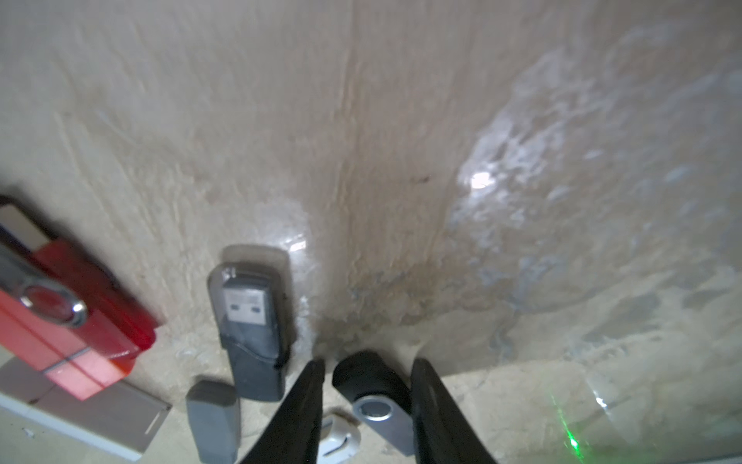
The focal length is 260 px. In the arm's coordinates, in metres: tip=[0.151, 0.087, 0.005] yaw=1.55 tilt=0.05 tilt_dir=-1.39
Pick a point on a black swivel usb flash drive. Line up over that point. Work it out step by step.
Black swivel usb flash drive: pixel (375, 387)
Spot straight below the gripper: (368, 378)
Offset right in the picture ≈ 0.003 m
Offset up in the picture ≈ 0.001 m
Picture right, in the arm's axes = (cos(yaw), sin(yaw)) = (cos(1.55), sin(1.55)) = (0.021, 1.000)
Picture up, in the arm's axes = (-sin(yaw), cos(yaw)) = (-1.000, 0.021)
Move = offset right × picture right + offset up × picture up = 0.003 × (0.021, 1.000) + 0.001 × (-1.000, 0.021) = (-0.001, 0.003) m
Goal = tip + move = (0.151, 0.087) + (-0.001, 0.003) = (0.150, 0.090) m
Distance to move = √((-0.001)² + 0.003²) = 0.003 m
Lined up before the move (within 0.02 m)? 0.003 < 0.02, so yes
